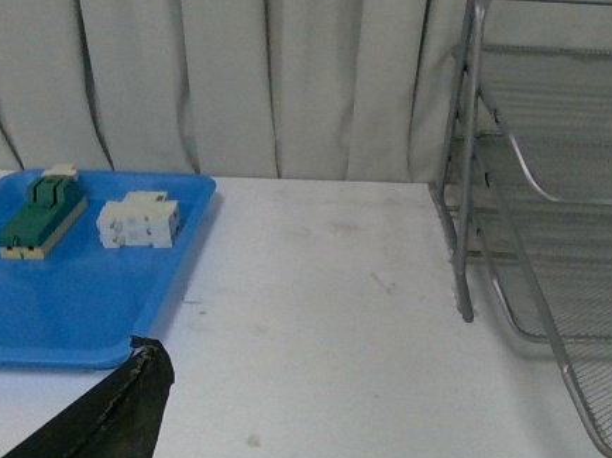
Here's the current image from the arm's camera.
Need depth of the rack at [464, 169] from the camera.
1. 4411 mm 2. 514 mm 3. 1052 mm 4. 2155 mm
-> 2.
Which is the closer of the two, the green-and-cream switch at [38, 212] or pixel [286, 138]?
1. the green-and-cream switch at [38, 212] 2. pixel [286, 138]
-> 1.
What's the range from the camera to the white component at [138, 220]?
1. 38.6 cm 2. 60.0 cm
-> 2.
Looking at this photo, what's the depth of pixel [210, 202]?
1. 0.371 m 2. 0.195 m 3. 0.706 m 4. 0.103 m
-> 3.
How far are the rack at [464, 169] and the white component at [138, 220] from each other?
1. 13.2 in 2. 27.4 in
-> 1.
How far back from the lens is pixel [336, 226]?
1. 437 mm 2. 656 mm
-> 2.
